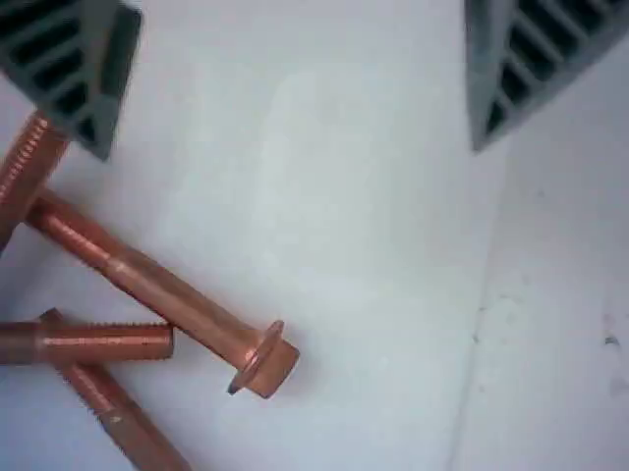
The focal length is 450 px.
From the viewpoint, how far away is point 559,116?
8.94 inches

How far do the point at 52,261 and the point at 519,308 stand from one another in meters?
0.23

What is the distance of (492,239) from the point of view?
22.0cm

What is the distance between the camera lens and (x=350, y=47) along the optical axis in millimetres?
237

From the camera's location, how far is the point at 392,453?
8.09 inches

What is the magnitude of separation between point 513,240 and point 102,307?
0.663 ft

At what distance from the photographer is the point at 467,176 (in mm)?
226

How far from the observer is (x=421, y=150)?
9.02 inches

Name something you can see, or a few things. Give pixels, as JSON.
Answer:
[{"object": "flanged bolt", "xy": [168, 295]}]

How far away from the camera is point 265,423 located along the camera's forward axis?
0.21m

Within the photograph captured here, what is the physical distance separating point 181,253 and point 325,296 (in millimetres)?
74

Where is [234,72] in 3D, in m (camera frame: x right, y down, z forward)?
(-0.036, -0.083, 0.234)

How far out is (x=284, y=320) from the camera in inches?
8.43

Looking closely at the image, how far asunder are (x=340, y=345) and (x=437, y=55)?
0.16m

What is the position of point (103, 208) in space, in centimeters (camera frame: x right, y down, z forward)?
(-10.0, -1.1, 22.4)
